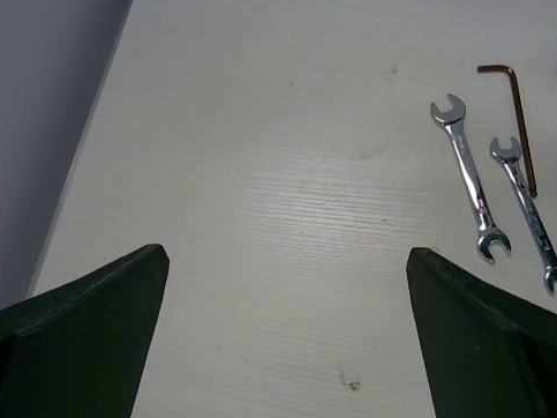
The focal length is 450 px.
The picture puts the spot at pixel x=322, y=266 at a depth of 36.5 centimetres.
The spot at pixel x=156, y=148 appears at a camera distance of 43.1 centimetres.
In this photo, of the spot at pixel x=359, y=209 and the spot at pixel x=480, y=377, the more distant one is the spot at pixel x=359, y=209.
Going straight from the spot at pixel x=480, y=377 to the spot at pixel x=156, y=148 covers 38.6 centimetres.
Seen from the camera, the spot at pixel x=337, y=221 lies at a depth of 37.4 centimetres.
Relative to the camera, the spot at pixel x=298, y=127 sits at a depth of 40.9 centimetres.
